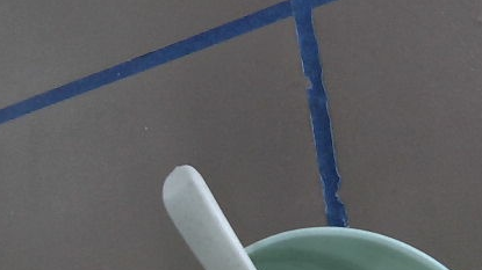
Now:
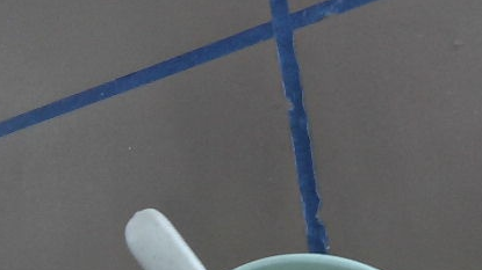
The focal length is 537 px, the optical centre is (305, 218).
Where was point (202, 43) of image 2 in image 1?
[220, 22]
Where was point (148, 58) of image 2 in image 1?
[165, 38]
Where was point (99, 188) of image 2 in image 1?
[115, 168]
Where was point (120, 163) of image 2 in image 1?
[137, 144]
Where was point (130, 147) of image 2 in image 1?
[147, 127]
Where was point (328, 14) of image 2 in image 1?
out of view
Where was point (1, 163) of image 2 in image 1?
[17, 145]
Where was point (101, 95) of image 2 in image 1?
[118, 75]
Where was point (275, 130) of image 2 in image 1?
[294, 109]
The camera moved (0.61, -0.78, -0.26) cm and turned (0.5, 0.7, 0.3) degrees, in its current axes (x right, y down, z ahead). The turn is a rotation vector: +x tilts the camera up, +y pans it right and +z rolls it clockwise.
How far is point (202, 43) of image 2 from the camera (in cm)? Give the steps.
Match in image 1: (220, 22)
Lens distortion: small
Without the rotation = (220, 22) rotated by (-0.5, -0.7, -0.3) degrees = (213, 27)
Shift in y = 27 − 43 = -16 px
Pixels from centre = 27 − 218 = -191 px
Depth = (focal length × move down − pixels from centre × move ahead) ÷ shift = (537 × (-0.78) − (-191) × (-0.26)) ÷ (-16) = (-418.86 − 49.66) ÷ (-16) = -468.52 ÷ (-16) = 29.3 cm
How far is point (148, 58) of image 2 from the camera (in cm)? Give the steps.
Match in image 1: (165, 38)
Lens distortion: small
Without the rotation = (165, 38) rotated by (-0.5, -0.7, -0.3) degrees = (157, 43)
Shift in y = 43 − 58 = -15 px
Pixels from centre = 43 − 218 = -175 px
Depth = (focal length × move down − pixels from centre × move ahead) ÷ shift = (537 × (-0.78) − (-175) × (-0.26)) ÷ (-15) = (-418.86 − 45.5) ÷ (-15) = -464.36 ÷ (-15) = 31.0 cm
